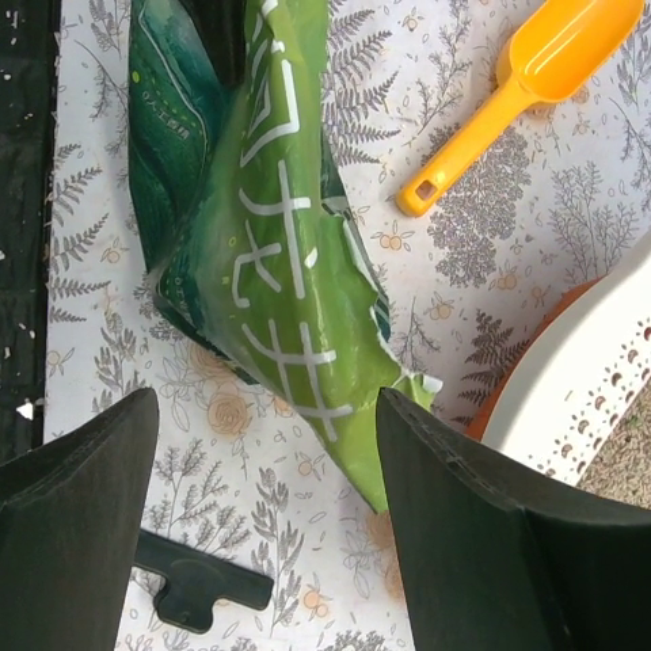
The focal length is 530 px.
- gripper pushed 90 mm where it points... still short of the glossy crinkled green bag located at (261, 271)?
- No
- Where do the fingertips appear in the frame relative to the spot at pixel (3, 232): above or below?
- Below
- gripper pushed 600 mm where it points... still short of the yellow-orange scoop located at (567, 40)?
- No
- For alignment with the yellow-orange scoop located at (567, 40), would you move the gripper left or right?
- Right
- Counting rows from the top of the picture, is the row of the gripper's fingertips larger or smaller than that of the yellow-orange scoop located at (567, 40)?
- Larger
